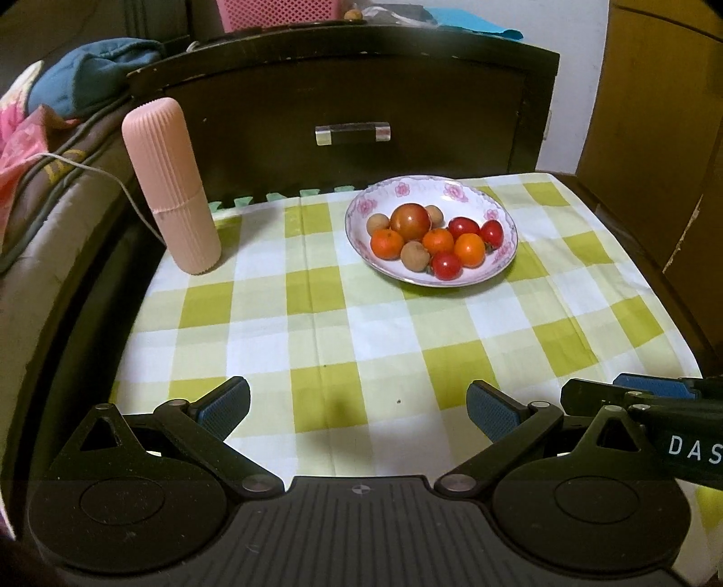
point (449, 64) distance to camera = 314 mm.
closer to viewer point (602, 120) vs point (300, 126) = Point (300, 126).
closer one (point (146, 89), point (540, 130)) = Point (146, 89).
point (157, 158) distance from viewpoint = 226 mm.
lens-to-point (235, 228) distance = 389 mm.
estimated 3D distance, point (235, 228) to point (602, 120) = 980 mm.
